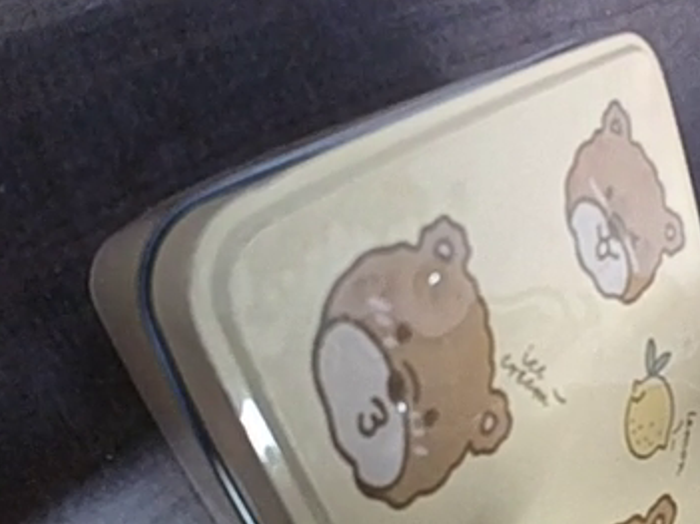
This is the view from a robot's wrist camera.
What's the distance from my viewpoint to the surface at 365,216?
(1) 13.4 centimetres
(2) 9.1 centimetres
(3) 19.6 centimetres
(2) 9.1 centimetres
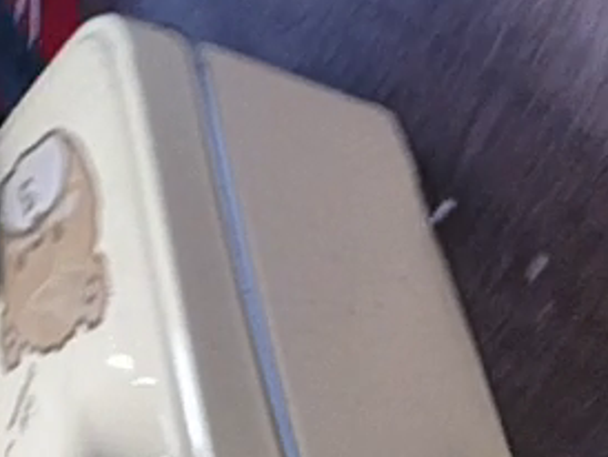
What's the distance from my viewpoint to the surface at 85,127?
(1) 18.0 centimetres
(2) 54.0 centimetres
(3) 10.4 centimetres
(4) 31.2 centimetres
(3) 10.4 centimetres
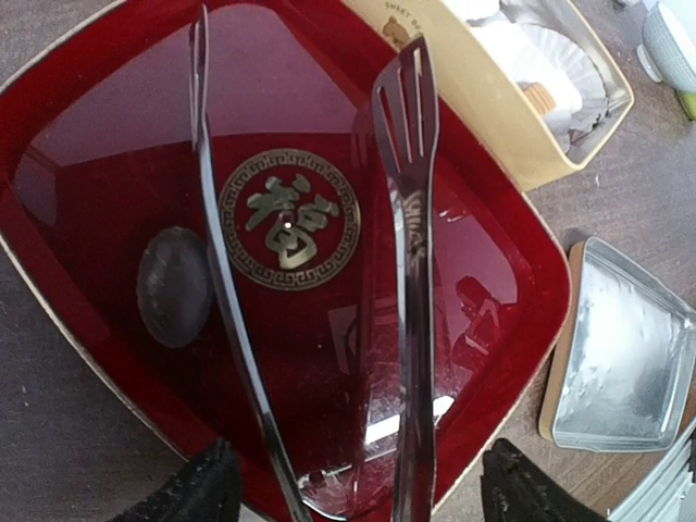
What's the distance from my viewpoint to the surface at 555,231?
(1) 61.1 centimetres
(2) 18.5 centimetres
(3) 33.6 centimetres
(2) 18.5 centimetres
